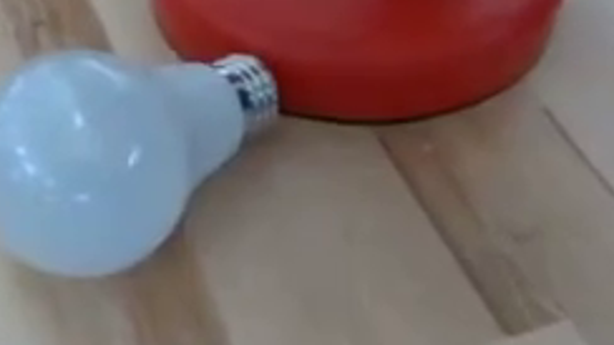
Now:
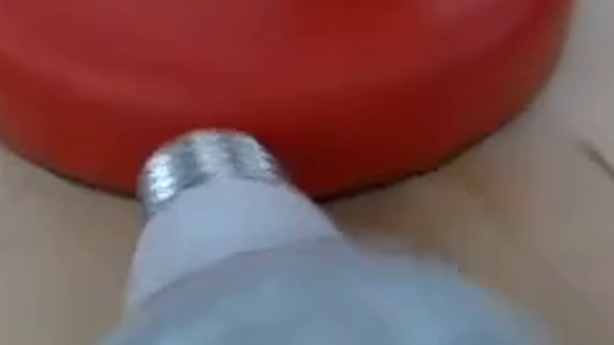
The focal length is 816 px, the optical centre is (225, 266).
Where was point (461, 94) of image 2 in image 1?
[474, 69]
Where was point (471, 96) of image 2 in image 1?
[480, 71]
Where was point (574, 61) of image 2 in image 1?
[549, 59]
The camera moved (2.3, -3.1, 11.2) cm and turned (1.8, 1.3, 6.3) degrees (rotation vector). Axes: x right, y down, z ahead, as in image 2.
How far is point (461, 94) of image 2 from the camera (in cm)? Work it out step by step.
Match in image 1: (474, 69)
Lens distortion: small
Without the rotation = (474, 69) rotated by (-1.8, -1.3, -6.3) degrees = (431, 72)
Disparity in x = 431 − 461 = -30 px
Pixels from centre = 431 − 225 = 206 px
Depth = (focal length × move right − pixels from centre × move ahead) / disparity = (816 × 2.3 − 206 × 11.2) / (-30) = (1876.8 − 2307.2) / (-30) = -430.4 / (-30) = 14.3 cm
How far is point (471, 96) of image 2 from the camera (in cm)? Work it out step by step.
Match in image 1: (480, 71)
Lens distortion: small
Without the rotation = (480, 71) rotated by (-1.8, -1.3, -6.3) degrees = (437, 74)
Disparity in x = 437 − 471 = -34 px
Pixels from centre = 437 − 225 = 212 px
Depth = (focal length × move right − pixels from centre × move ahead) / disparity = (816 × 2.3 − 212 × 11.2) / (-34) = (1876.8 − 2374.4) / (-34) = -497.6 / (-34) = 14.6 cm
